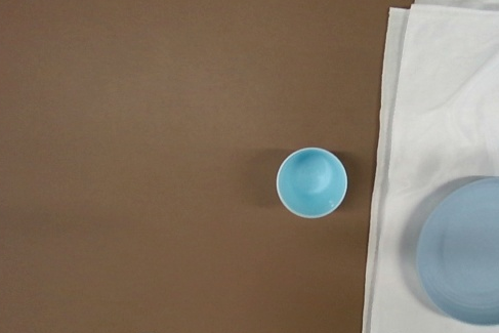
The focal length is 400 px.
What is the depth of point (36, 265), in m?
0.536
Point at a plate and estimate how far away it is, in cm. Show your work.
Pixel: (495, 243)
Endpoints: (493, 177), (493, 324)
Span in pixels = 324 − 177 = 147 px
True span ≈ 19.5 cm
Depth = focal length × true span ÷ span in pixels = 400 × 19.5 ÷ 147 = 53.1 cm
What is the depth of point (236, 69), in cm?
48.5
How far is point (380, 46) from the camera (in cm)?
47.8
